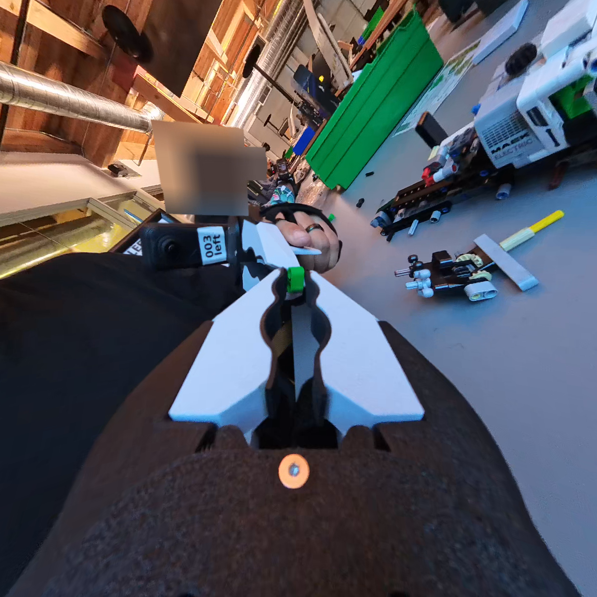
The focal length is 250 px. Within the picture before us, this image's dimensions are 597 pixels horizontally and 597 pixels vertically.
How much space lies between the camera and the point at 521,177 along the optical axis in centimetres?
18.3

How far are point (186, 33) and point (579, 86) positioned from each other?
4509 mm

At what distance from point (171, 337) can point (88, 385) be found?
0.098 m

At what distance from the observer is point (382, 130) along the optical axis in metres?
0.501

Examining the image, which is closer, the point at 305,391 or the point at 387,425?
the point at 387,425

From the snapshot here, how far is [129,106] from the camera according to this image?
11.134 ft

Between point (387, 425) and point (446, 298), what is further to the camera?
point (446, 298)

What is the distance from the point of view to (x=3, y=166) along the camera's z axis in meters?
2.366

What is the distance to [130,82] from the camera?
3072 millimetres

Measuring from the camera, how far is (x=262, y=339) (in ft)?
0.285

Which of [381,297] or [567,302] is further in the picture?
[381,297]

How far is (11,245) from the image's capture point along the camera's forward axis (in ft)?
8.265

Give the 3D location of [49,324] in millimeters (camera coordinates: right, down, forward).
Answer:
(-270, 28, 272)

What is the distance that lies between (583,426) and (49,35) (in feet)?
14.810

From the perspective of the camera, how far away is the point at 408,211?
28.6cm

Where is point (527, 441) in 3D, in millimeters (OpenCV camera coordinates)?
(99, 62, 108)

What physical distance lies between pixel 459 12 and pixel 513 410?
2.543 ft

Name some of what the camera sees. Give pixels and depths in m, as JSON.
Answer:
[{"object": "green bin", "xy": [371, 96], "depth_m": 0.466}, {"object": "black sub-assembly", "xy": [452, 274], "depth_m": 0.165}, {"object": "white truck model", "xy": [533, 129], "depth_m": 0.136}]
